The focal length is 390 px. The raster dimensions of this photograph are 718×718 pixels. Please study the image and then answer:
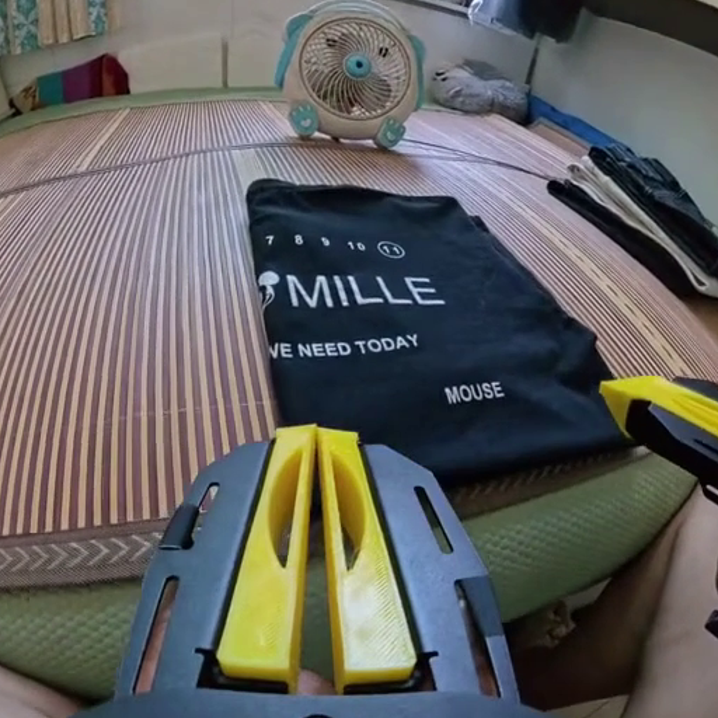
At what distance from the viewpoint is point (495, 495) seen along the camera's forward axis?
0.314 metres

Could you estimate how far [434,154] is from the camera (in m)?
0.972

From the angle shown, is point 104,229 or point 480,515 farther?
point 104,229

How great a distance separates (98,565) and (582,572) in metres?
0.449

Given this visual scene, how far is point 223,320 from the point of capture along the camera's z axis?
38.3cm

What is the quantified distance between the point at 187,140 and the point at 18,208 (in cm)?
43.0

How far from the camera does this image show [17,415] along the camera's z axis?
10.33 inches

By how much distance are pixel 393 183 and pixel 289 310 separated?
1.600 ft

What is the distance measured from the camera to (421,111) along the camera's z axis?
59.09 inches

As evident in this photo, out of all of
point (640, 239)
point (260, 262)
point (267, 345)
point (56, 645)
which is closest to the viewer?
point (56, 645)

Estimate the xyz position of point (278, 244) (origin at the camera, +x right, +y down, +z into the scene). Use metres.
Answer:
(-0.089, -0.133, 0.447)

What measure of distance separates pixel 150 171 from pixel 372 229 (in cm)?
48.4

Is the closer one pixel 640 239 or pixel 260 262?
pixel 260 262

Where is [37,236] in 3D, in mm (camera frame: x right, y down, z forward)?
(-484, -217, 480)

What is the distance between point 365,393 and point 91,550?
0.245 m

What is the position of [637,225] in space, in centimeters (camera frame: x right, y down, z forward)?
(60.2, -31.0, 74.2)

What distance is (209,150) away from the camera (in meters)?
0.779

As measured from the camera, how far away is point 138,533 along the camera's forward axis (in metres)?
0.225

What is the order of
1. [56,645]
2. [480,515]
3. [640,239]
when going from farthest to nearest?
[640,239] > [480,515] > [56,645]

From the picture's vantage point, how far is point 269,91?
1495 mm

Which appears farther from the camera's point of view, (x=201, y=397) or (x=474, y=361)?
(x=474, y=361)

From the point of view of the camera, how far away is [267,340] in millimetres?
376

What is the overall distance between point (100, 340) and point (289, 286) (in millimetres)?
199
